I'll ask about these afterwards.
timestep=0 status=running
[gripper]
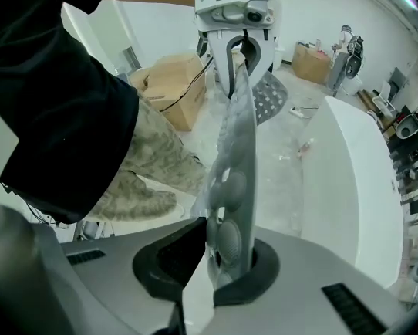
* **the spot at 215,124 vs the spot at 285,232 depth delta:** 54.9 cm
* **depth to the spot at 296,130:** 119.4 cm
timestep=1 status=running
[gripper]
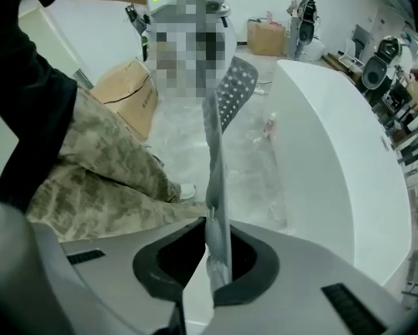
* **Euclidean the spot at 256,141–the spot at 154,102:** 134.7 cm
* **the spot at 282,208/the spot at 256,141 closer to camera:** the spot at 282,208
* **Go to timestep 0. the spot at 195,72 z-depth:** 113.8 cm
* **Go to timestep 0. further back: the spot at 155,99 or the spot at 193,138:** the spot at 193,138
